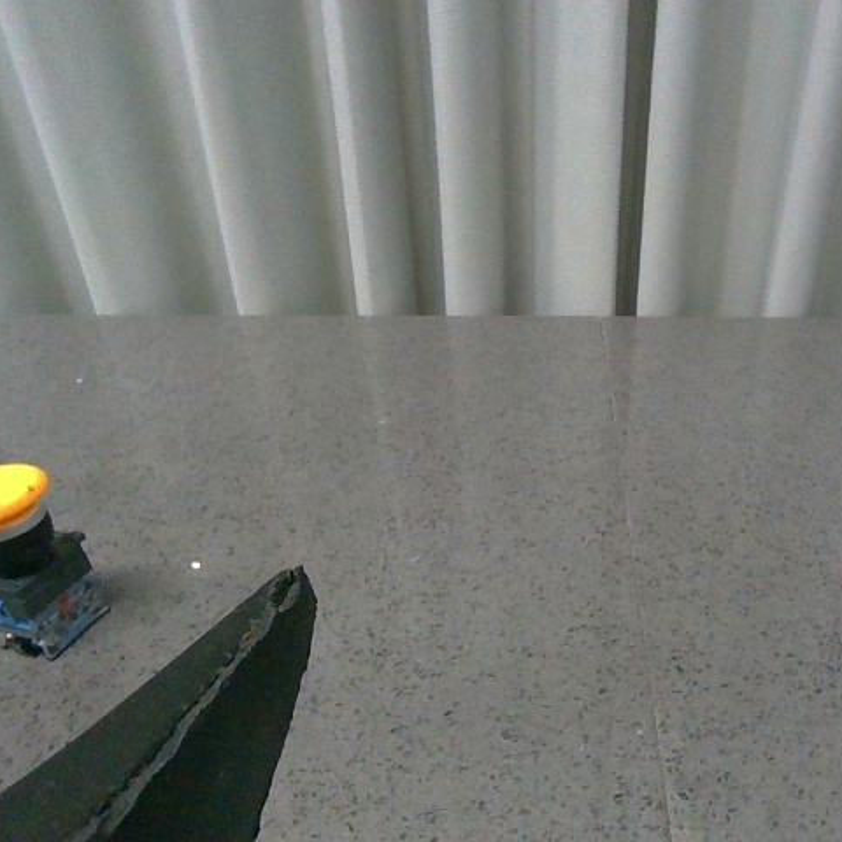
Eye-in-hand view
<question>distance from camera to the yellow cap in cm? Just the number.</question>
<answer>27.6</answer>
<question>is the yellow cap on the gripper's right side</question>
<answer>no</answer>
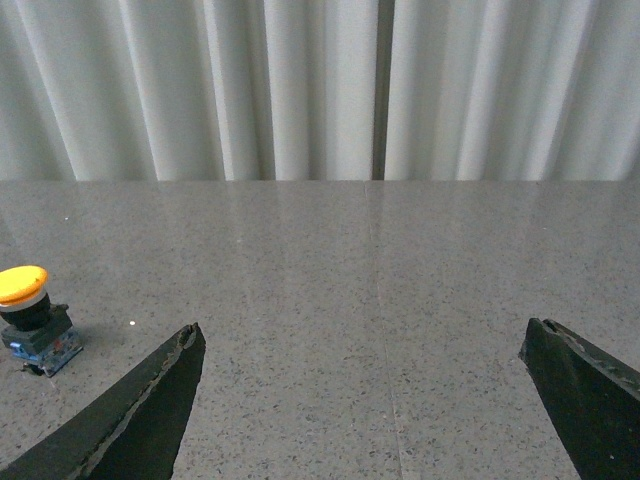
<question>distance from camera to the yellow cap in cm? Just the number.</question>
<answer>27.6</answer>
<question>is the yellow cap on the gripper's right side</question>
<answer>no</answer>
